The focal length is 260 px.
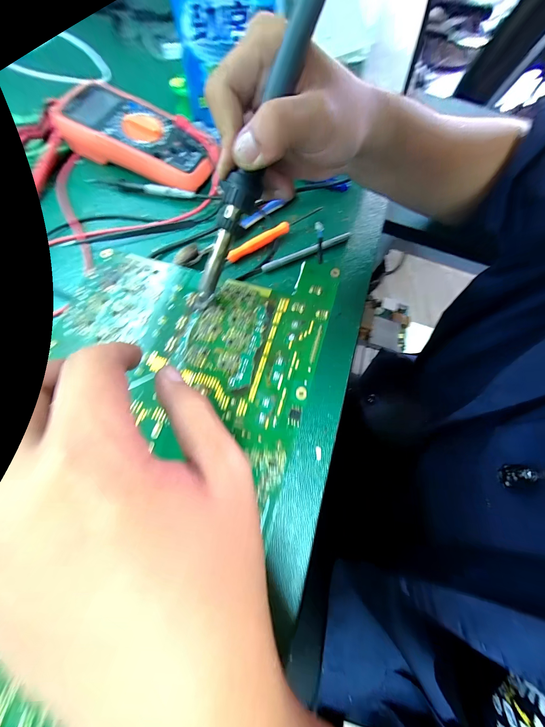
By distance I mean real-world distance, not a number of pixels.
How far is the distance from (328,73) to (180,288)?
15.9cm

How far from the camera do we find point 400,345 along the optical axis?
36.16 inches

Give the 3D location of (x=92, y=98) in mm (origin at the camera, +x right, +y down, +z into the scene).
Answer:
(-207, -306, 295)

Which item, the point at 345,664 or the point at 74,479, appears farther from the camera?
the point at 345,664

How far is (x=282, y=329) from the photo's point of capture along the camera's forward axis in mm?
188

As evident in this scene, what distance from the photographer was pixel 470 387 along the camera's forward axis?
0.237 meters

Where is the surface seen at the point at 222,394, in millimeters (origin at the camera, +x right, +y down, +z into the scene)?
(-35, 21, 178)

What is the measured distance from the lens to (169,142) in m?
0.286

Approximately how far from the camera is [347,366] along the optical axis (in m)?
0.252

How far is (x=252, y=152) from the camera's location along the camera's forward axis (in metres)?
0.140

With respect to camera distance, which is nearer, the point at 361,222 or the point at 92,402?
the point at 92,402

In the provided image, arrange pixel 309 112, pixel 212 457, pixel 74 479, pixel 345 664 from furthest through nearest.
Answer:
pixel 345 664, pixel 309 112, pixel 212 457, pixel 74 479

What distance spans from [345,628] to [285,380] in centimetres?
35.7

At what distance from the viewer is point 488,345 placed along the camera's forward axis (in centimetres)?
21.9

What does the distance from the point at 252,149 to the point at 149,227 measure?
19.5 centimetres

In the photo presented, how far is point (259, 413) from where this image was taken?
174 mm

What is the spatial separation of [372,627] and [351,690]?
77 mm

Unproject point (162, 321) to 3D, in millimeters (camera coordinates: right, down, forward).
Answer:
(-84, -32, 195)

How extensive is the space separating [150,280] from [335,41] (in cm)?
58.2

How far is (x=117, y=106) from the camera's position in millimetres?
296

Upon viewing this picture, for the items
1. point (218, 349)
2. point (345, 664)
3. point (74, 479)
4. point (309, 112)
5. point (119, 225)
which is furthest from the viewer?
point (345, 664)

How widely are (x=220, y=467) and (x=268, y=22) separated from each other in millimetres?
223

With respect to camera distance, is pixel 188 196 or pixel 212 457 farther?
pixel 188 196
